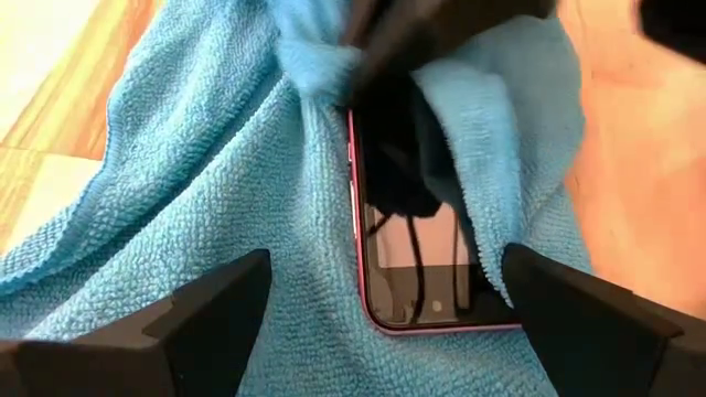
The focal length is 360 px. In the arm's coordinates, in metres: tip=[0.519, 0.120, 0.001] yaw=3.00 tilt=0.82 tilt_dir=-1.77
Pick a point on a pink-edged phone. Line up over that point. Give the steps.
Pink-edged phone: pixel (425, 254)
Going straight down, the gripper lands at: (387, 268)
Offset right in the picture ~ 0.012 m
Offset up in the picture ~ 0.005 m
Picture right, in the arm's axes = (cos(yaw), sin(yaw)) = (cos(3.00), sin(3.00)) = (-0.990, 0.141)
Picture up, in the arm's axes = (-sin(yaw), cos(yaw)) = (-0.141, -0.990)
Move = offset right * picture right + offset up * picture up = 0.012 * (-0.990, 0.141) + 0.005 * (-0.141, -0.990) = (-0.013, -0.003) m
Target = tip + move = (0.519, 0.120) + (-0.013, -0.003) = (0.506, 0.117) m
Distance to move = sqrt((-0.013)**2 + (-0.003)**2) = 0.013 m
Lined up before the move (within 0.02 m)? 0.013 < 0.02, so yes
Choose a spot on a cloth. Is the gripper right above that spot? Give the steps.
Cloth: pixel (199, 189)
Going straight down, the gripper lands at: (387, 268)
Offset right in the picture ~ -0.062 m
Offset up in the picture ~ 0.023 m
Picture right, in the arm's axes = (cos(yaw), sin(yaw)) = (cos(3.00), sin(3.00)) = (-0.990, 0.141)
Picture up, in the arm's axes = (-sin(yaw), cos(yaw)) = (-0.141, -0.990)
Move = offset right * picture right + offset up * picture up = -0.062 * (-0.990, 0.141) + 0.023 * (-0.141, -0.990) = (0.058, -0.032) m
Target = tip + move = (0.519, 0.120) + (0.058, -0.032) = (0.577, 0.088) m
Distance to move = sqrt(0.058**2 + (-0.032)**2) = 0.066 m
Lined up (within 0.02 m)? 0.066 >= 0.02, so no
